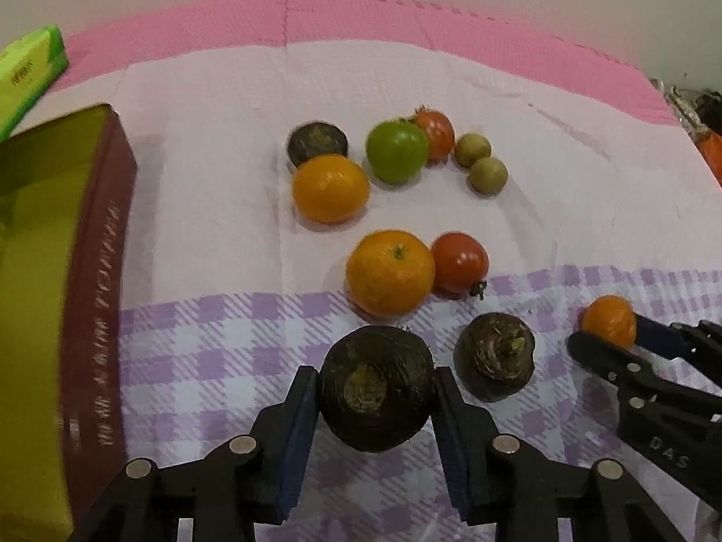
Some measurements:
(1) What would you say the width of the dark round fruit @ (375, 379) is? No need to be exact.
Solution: 4 cm, roughly.
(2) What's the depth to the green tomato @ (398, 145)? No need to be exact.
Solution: Roughly 19 cm.
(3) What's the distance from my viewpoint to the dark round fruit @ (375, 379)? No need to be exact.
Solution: Roughly 11 cm.
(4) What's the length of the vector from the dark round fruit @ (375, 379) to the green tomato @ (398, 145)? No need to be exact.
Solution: It's about 13 cm.
